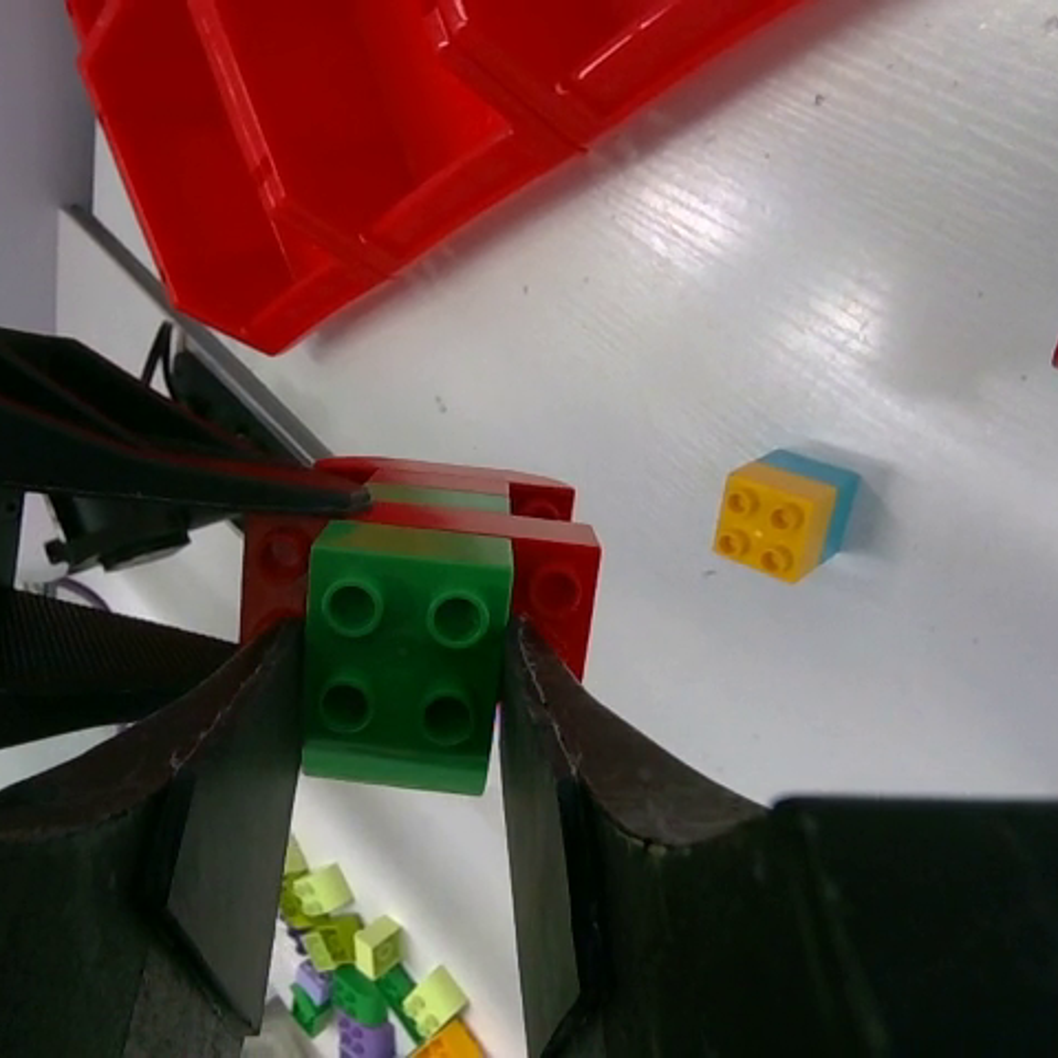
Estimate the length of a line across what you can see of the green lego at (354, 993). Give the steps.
Actual span ≈ 5.5 cm
Edges: (333, 977), (387, 1019)
Span in the image = √((387 − 333)² + (1019 − 977)²) = 68 px
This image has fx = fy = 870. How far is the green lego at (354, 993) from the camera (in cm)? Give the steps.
Depth = focal length × actual span / span in the image = 870 × 5.5 / 68 = 70.4 cm
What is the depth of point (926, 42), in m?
0.254
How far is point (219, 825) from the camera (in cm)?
8.9
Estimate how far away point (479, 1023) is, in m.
0.620
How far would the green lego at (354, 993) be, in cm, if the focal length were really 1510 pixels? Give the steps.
Depth = focal length × actual span / span in the image = 1510 × 5.5 / 68 = 122.1 cm
